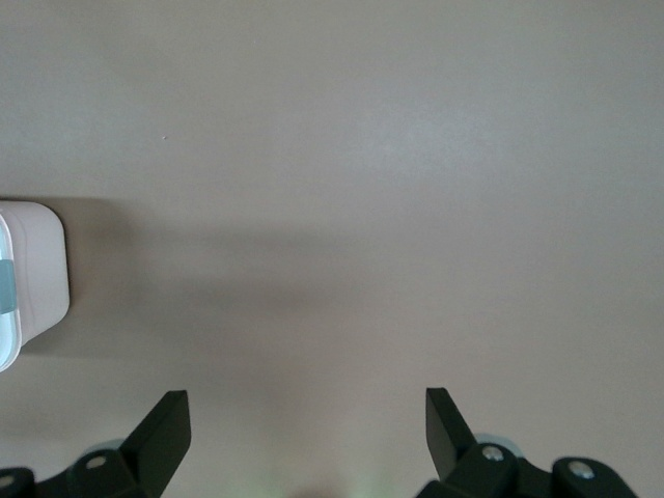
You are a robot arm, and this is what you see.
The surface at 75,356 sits 658 mm from the camera.
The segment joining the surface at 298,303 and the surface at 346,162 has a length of 225 mm.
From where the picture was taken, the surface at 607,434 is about 634 mm away.
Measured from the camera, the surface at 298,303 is 622 mm away.
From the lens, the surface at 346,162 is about 580 mm away.
